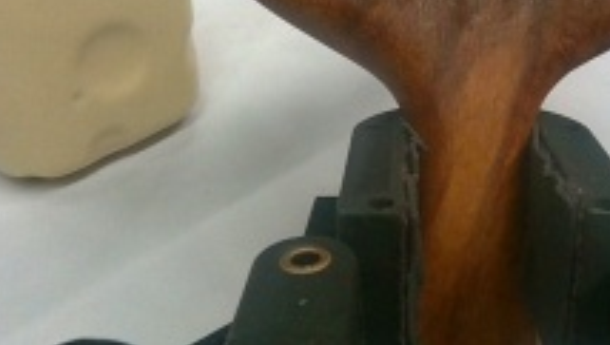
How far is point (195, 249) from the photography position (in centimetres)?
22.5

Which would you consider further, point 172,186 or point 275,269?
point 172,186

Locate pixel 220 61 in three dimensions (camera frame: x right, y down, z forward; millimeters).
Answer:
(-39, -54, 309)

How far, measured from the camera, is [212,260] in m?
0.22

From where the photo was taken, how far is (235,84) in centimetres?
29.6

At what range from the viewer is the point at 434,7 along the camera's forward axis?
0.07 m

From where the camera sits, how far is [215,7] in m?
0.35

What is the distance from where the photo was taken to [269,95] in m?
0.29

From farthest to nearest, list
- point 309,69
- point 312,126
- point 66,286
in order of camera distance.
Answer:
point 309,69 → point 312,126 → point 66,286

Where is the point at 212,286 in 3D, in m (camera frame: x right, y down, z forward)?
(-0.029, 0.037, 0.214)

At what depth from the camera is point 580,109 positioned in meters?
0.28

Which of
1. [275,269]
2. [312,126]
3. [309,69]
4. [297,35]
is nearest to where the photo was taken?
[275,269]

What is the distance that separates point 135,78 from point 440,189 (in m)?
0.18

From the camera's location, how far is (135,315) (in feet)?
0.68

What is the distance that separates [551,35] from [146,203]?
7.50 inches

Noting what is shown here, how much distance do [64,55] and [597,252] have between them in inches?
7.41

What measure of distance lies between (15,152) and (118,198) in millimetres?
37

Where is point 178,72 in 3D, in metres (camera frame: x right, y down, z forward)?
(-0.048, -0.039, 0.248)

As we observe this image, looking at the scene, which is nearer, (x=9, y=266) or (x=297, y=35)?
(x=9, y=266)

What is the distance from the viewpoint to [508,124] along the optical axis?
0.08 metres

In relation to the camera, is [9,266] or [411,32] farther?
[9,266]

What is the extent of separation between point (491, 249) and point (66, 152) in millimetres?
190
